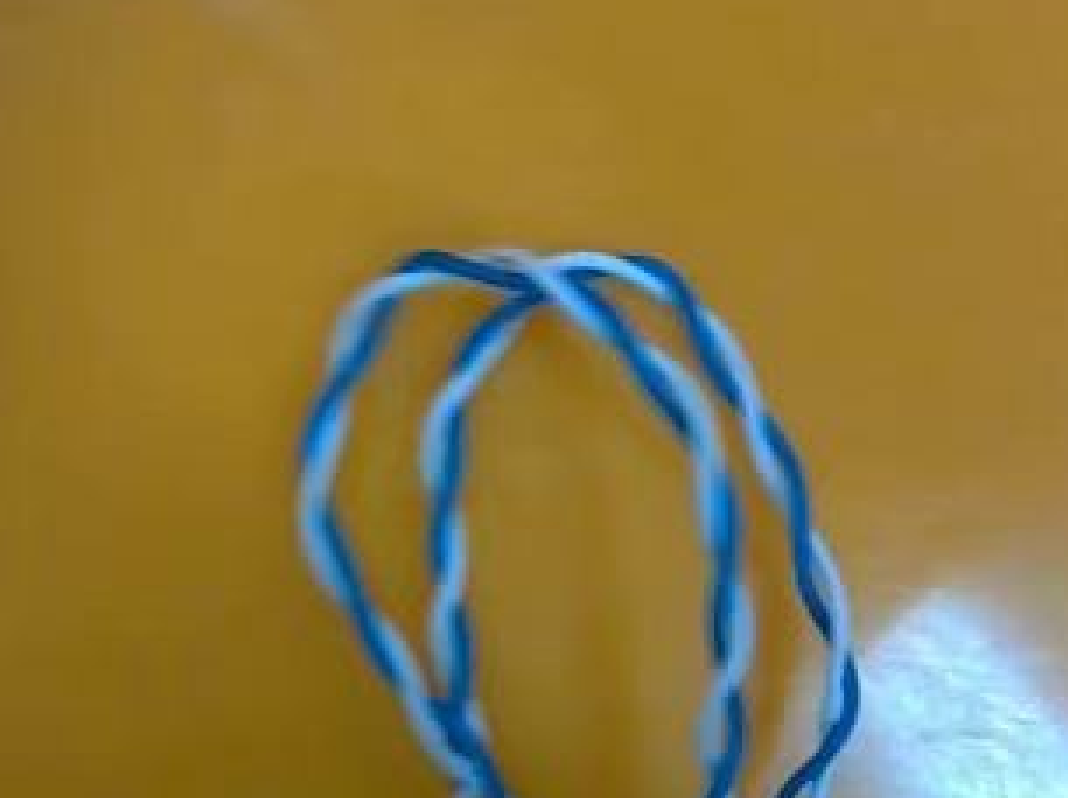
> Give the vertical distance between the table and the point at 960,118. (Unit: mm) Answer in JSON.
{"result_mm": 0}
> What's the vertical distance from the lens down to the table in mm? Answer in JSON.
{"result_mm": 97}
